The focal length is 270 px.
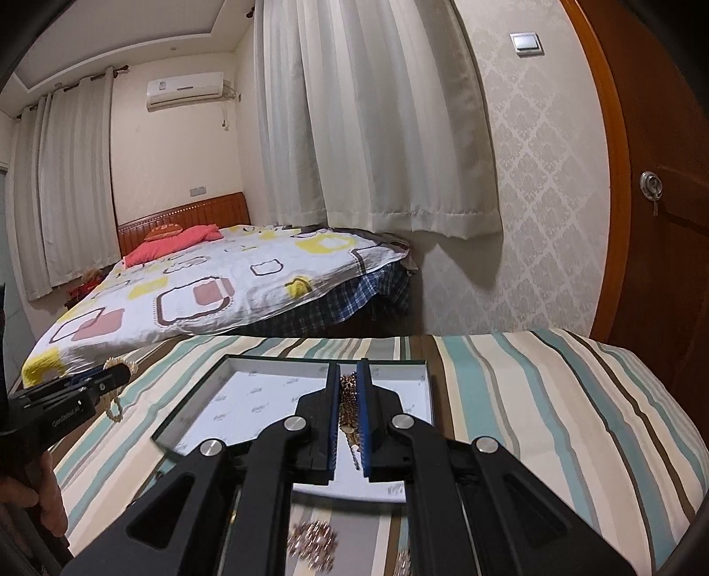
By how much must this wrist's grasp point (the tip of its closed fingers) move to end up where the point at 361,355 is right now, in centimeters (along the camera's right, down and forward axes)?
(2.4, 5.3, 32.7)

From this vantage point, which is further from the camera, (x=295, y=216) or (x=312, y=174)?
(x=295, y=216)

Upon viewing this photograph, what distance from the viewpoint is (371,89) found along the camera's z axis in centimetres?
74.7

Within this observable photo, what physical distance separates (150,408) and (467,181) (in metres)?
0.886

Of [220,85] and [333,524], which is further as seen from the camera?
[220,85]

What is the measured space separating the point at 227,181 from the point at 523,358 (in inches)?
115.71

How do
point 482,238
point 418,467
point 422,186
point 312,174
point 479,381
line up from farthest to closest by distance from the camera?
point 312,174, point 422,186, point 482,238, point 479,381, point 418,467

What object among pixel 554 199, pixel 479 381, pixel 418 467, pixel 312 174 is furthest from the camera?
pixel 312 174

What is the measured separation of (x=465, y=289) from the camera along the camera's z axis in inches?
34.58

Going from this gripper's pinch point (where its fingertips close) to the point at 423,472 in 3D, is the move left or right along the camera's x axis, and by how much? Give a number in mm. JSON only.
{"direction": "right", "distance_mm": 17}

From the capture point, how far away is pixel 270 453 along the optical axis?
0.061m

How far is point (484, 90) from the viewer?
1.742ft

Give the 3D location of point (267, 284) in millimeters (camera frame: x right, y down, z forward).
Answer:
(-248, -58, 827)

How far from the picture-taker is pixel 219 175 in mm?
2387

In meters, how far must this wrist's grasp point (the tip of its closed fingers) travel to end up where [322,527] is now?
0.175

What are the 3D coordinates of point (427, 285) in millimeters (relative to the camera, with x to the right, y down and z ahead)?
(315, -70, 1019)

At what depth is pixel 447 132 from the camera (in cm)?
60.2

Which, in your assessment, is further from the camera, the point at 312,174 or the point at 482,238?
the point at 312,174

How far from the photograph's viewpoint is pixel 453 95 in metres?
0.546

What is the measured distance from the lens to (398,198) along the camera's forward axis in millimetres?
894

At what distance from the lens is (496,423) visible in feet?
0.877

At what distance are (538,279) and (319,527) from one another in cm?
78.7

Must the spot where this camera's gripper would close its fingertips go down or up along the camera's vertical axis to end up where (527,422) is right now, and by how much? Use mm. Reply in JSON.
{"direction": "down", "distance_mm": 109}

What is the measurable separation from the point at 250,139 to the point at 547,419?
2751 mm

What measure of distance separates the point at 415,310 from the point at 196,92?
2.879m

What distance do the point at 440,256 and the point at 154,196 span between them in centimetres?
262.3

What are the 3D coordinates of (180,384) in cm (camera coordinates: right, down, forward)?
(-29.6, 14.6, 40.3)
